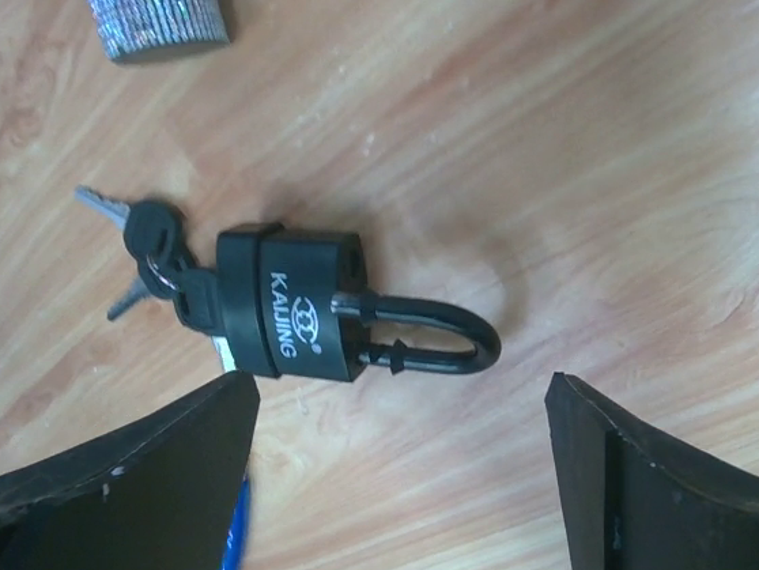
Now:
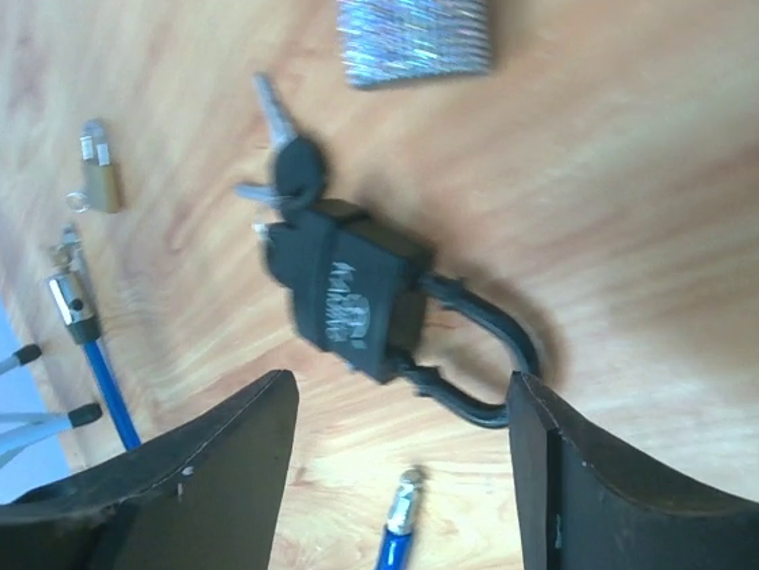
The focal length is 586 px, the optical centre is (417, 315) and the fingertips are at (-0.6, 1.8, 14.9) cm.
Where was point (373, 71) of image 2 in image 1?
[127, 41]
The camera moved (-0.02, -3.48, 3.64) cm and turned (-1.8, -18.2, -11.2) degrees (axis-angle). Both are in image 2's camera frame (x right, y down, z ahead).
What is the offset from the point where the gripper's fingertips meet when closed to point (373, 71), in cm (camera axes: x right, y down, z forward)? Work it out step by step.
In image 1: (127, 41)
Lens distortion: small
Without the rotation = (127, 41) rotated by (1.8, 18.2, 11.2) degrees = (384, 12)
Parallax in y = 12 - 71 = -59 px
Pixels from centre = 12 - 315 = -303 px
Depth = (focal length · move down - pixels from centre · move ahead) / parallax = (586 · (-3.48) - (-303) · 3.64) / (-59) = (-2039.28 - (-1102.92)) / (-59) = -936.36 / (-59) = 15.9 cm
Right of the camera = (x - centre x) · depth / focal length = (373 - 417) · 15.9 / 586 = -1.2 cm
Down from the camera = (y - centre y) · depth / focal length = (71 - 315) · 15.9 / 586 = -6.6 cm
From the fingertips = (right, down, depth) - fingertips = (-1.2, -6.6, 15.9) - (-0.6, 1.8, 14.9) = (-0.6, -8.4, 1.0) cm
Would closing now pinch that exact spot? no
